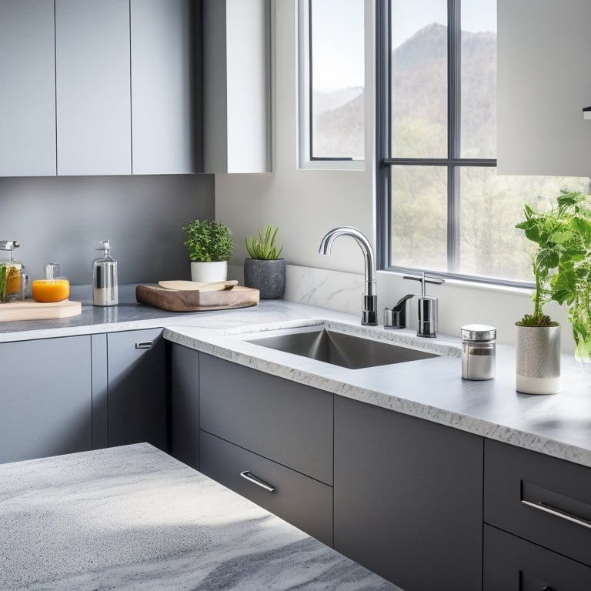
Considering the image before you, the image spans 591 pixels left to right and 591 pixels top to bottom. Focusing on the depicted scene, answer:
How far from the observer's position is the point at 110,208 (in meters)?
3.95

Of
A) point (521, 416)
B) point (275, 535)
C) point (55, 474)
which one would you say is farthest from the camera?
point (521, 416)

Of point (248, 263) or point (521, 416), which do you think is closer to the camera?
point (521, 416)

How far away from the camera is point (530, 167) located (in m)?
2.25

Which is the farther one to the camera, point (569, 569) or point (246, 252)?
point (246, 252)

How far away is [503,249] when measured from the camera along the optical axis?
2822mm

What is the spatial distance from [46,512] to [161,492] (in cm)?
18

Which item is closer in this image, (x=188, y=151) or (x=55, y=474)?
(x=55, y=474)

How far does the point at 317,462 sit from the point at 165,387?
1014 millimetres

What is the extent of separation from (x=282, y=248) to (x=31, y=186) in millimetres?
1132

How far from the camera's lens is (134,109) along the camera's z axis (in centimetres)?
360

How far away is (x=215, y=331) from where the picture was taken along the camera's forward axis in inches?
122

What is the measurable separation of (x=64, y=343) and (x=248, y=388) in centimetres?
75

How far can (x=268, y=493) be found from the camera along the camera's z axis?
8.73 feet

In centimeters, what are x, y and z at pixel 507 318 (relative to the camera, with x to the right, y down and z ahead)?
(68, 8, 276)

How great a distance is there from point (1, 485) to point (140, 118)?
8.02 ft

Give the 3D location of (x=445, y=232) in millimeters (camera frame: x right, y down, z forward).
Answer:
(535, -224, 3061)

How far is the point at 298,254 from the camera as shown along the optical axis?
12.3ft

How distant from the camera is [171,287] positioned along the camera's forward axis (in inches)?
142

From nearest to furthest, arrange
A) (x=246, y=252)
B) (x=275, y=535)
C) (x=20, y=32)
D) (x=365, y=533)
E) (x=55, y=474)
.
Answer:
1. (x=275, y=535)
2. (x=55, y=474)
3. (x=365, y=533)
4. (x=20, y=32)
5. (x=246, y=252)

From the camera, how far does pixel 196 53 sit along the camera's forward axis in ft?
12.3

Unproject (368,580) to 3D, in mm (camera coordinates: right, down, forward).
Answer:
(92, 362, 1086)

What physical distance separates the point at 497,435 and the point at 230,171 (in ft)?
7.09
